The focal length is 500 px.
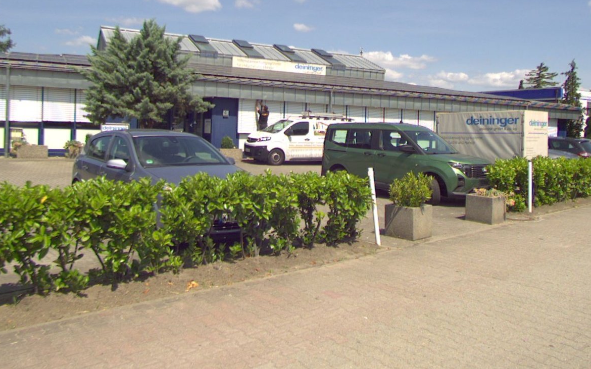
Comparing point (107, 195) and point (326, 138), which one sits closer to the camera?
point (107, 195)

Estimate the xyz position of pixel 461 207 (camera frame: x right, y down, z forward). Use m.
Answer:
(3.32, 0.44, 10.26)

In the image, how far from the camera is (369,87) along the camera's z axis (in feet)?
81.5

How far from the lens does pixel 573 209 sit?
10.3m

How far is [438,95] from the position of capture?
26.2 meters

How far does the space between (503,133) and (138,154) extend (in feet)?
31.8

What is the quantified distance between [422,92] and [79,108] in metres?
17.2

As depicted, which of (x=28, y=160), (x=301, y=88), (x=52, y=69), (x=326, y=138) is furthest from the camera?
(x=301, y=88)

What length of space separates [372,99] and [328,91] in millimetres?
2596

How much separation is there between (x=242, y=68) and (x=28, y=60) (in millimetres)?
10635

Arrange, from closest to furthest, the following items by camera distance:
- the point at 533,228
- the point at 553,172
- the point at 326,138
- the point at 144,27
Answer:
1. the point at 533,228
2. the point at 553,172
3. the point at 326,138
4. the point at 144,27

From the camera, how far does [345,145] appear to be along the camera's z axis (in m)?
12.8

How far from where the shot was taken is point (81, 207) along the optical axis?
162 inches

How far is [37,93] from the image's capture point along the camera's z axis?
59.2ft

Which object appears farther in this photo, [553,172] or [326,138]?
[326,138]

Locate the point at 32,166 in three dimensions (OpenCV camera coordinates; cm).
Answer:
(-802, -51, 1502)

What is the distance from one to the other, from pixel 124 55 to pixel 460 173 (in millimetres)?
10082

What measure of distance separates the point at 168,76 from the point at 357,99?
11.4 meters

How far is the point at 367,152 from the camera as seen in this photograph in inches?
478

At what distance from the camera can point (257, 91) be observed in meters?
21.7

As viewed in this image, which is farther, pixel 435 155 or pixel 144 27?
pixel 144 27

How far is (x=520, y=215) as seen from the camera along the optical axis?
946 centimetres

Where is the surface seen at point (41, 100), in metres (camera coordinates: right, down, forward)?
(-9.48, -3.01, 18.16)
